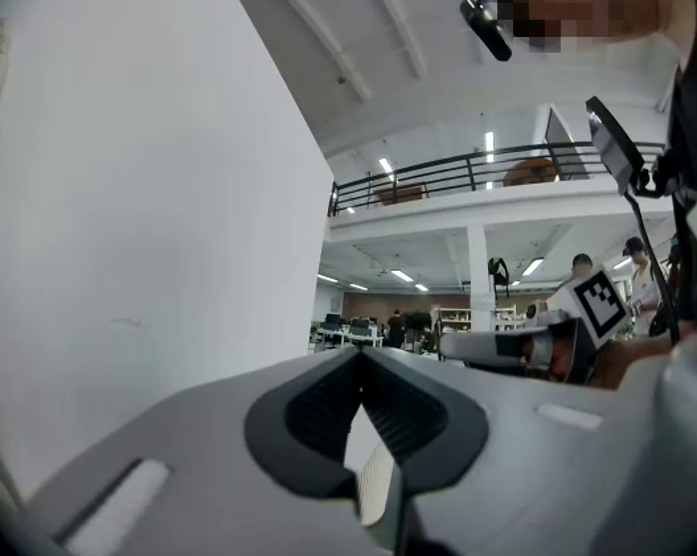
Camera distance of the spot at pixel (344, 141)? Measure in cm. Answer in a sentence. Looking through the camera, the spot at pixel (344, 141) is about 412.9 cm away.
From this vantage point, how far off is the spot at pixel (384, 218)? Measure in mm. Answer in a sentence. The distance from the camera to the spot at pixel (384, 218) is 2919 mm.
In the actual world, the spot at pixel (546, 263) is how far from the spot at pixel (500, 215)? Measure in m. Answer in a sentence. In the real scene, the spot at pixel (546, 263) and the spot at pixel (500, 215) are separated by 3.254 m, point to point.
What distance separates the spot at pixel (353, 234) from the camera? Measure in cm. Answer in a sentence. The camera is separated from the spot at pixel (353, 234) by 322.4 cm.
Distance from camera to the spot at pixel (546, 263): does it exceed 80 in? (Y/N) Y
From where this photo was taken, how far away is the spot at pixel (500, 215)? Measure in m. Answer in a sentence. Measured from the camera, the spot at pixel (500, 215) is 2.079 m away.
